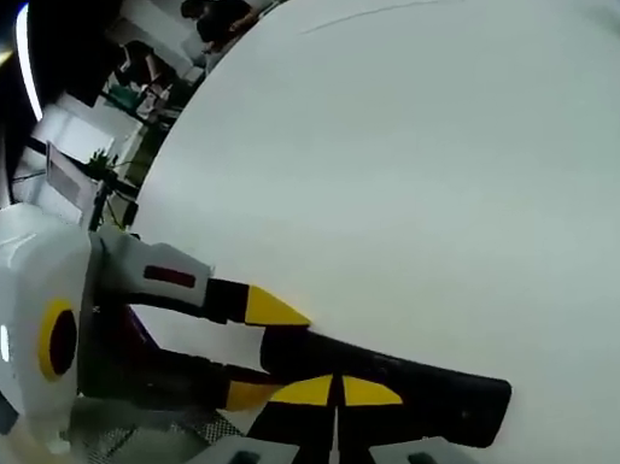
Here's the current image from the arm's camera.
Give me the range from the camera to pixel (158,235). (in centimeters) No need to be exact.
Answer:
37 centimeters
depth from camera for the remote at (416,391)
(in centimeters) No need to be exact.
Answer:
10 centimeters
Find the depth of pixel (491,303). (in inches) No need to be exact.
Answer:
4 inches
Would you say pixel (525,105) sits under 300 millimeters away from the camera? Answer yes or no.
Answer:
Yes
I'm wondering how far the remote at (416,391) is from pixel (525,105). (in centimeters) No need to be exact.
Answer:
21 centimeters
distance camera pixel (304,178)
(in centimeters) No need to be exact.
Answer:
21 centimeters
